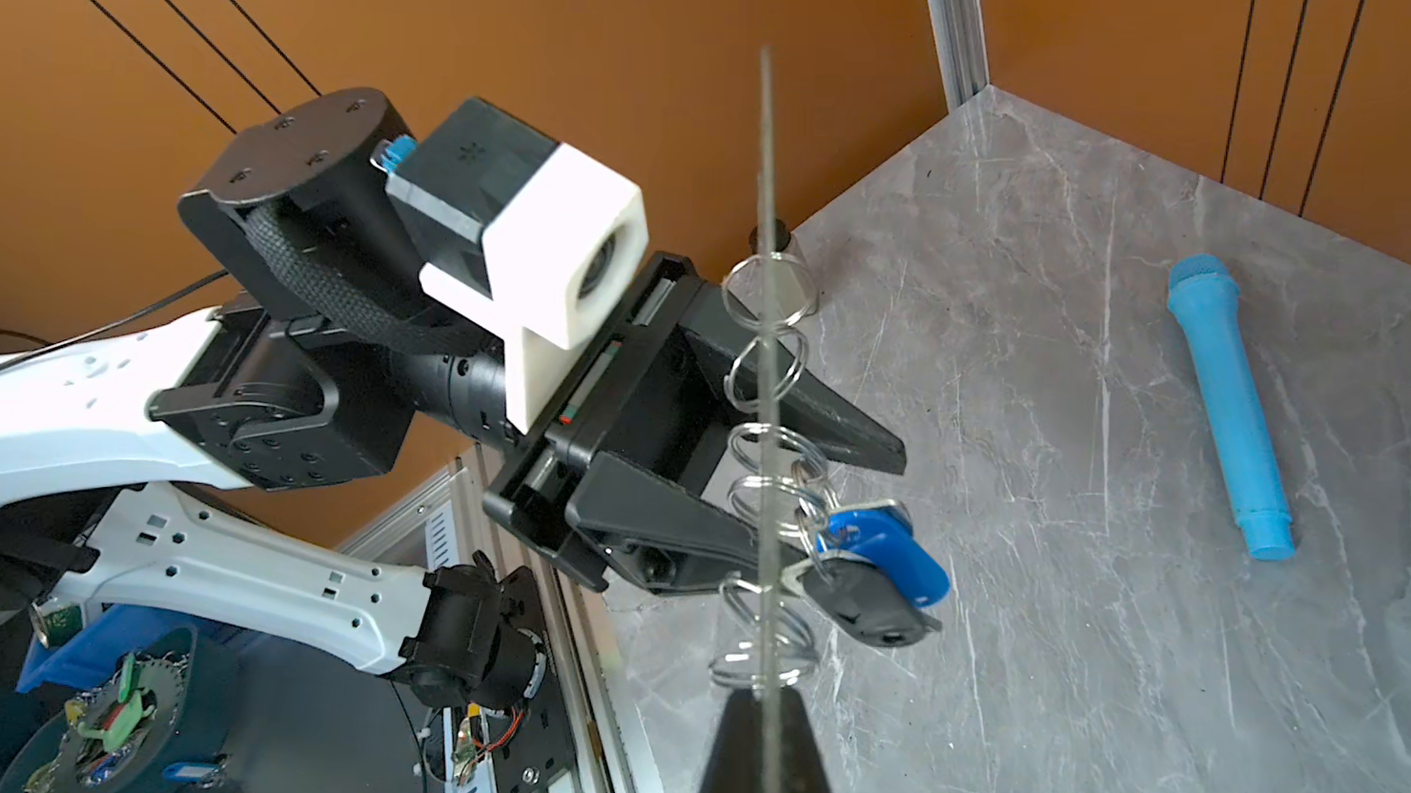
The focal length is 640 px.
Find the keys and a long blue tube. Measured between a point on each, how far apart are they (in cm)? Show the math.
Keys: at (870, 565), depth ≈ 16.9 cm
Long blue tube: at (1225, 406), depth ≈ 47.1 cm
Offset across the image ≈ 31.2 cm
Depth offset = 47.1 − 16.9 = 30.2 cm
Straight-line distance = √(offset across the image² + depth offset²) = √(31.2² + 30.2²) = 43.4 cm
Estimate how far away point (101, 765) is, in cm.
65.4
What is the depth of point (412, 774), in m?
0.581
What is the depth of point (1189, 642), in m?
0.420
